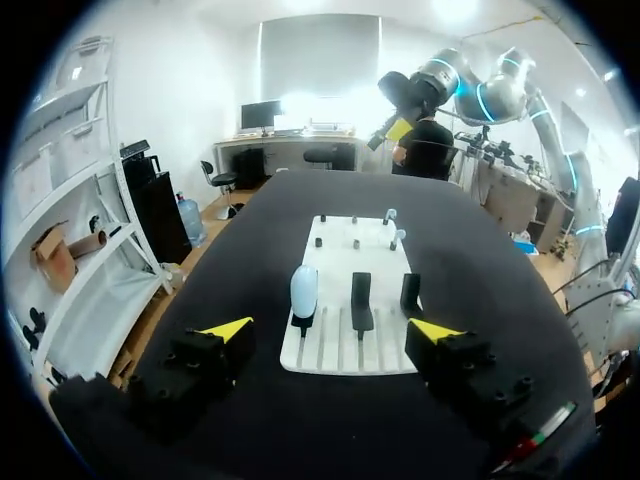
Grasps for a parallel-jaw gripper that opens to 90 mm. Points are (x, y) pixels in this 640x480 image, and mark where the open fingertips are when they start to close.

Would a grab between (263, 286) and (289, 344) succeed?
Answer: No

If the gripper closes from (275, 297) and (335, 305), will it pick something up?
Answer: Yes

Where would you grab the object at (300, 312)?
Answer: [[283, 300], [327, 303]]

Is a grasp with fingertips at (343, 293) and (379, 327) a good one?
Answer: No

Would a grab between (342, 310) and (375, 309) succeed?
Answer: Yes

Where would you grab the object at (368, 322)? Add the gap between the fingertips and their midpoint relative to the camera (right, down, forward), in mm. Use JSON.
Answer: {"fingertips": [[340, 311], [378, 311]], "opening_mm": 43, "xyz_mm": [33, 73, 221]}

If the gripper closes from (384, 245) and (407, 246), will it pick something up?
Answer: Yes

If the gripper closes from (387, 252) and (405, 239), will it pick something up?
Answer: Yes

